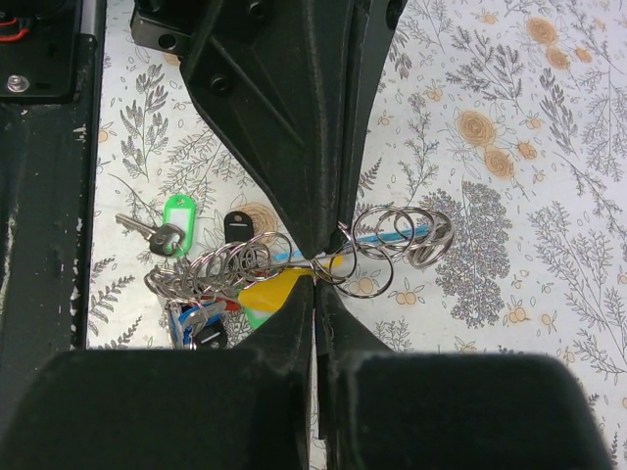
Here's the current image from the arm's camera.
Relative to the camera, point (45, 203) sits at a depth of 27.0 cm.
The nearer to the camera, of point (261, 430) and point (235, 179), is point (261, 430).
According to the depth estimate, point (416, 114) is 35.9 cm from the camera.
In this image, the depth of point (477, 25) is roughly 41.6 cm.
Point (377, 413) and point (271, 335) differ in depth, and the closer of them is point (377, 413).
